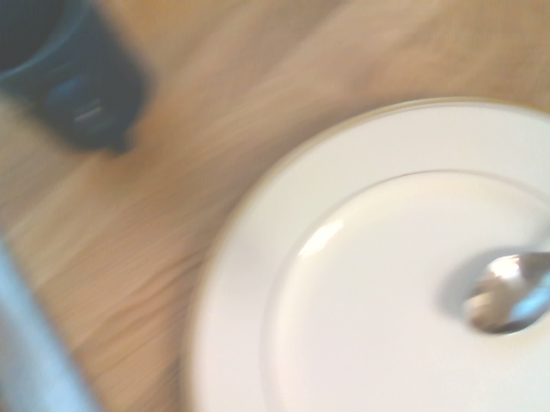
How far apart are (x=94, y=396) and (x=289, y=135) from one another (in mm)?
199

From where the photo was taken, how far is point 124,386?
0.31m

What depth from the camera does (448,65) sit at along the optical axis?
0.32m

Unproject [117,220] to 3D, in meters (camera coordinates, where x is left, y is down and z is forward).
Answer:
(0.109, 0.013, 0.358)

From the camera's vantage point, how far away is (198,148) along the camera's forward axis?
13.91 inches

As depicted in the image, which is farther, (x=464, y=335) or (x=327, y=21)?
(x=327, y=21)

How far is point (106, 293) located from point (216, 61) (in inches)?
7.11

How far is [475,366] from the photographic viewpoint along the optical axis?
0.859ft

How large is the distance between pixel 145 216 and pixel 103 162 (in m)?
0.05

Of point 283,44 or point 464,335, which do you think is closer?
point 464,335

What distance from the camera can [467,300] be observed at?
0.27m

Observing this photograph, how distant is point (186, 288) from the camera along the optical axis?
318 millimetres

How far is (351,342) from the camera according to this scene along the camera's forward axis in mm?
278

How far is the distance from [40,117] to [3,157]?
3.78 inches

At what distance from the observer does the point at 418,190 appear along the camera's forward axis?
0.29 meters

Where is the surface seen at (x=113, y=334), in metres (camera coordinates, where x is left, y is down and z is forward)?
(0.100, 0.082, 0.322)
